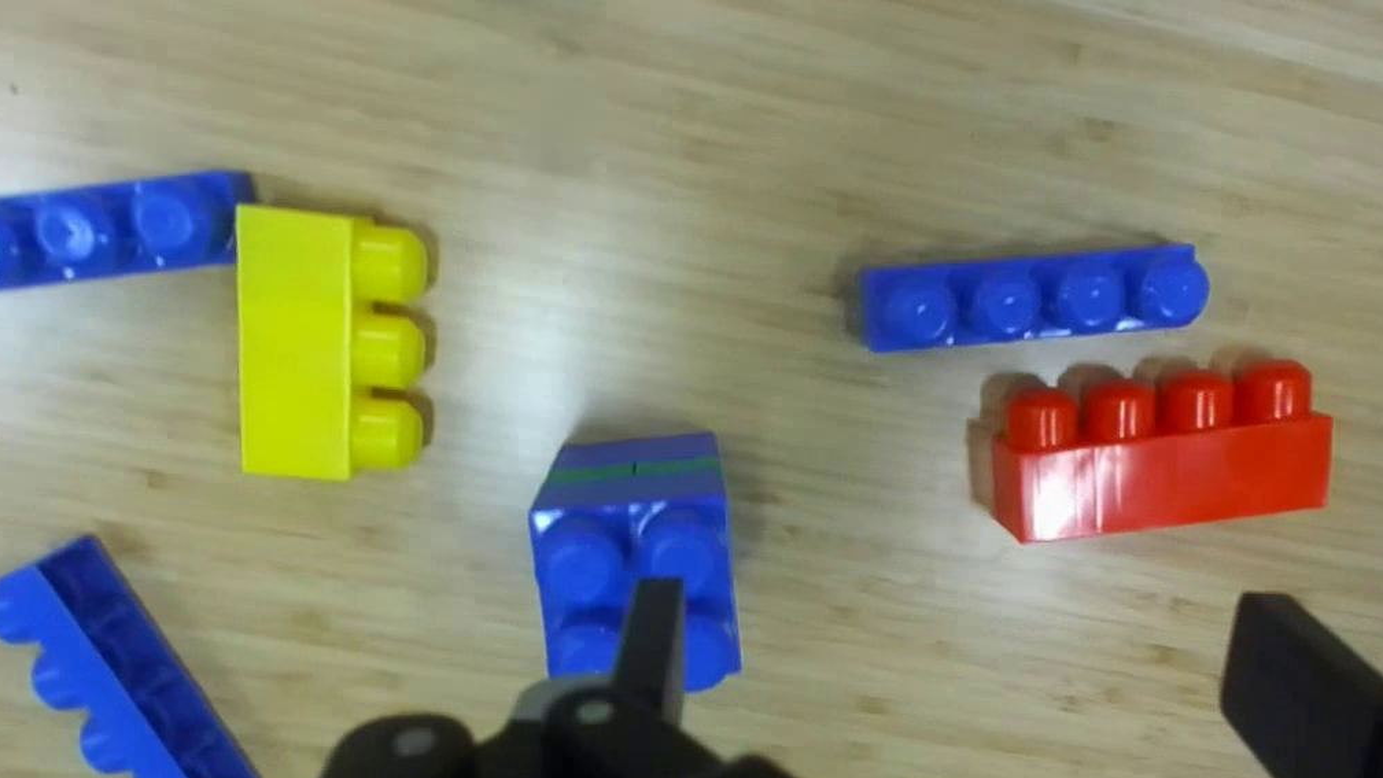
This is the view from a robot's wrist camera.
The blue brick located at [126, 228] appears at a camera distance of 33.8 centimetres.
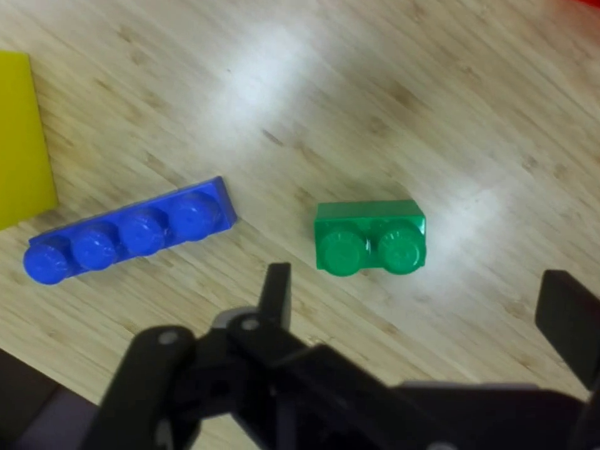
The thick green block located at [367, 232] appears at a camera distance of 25.8 centimetres.
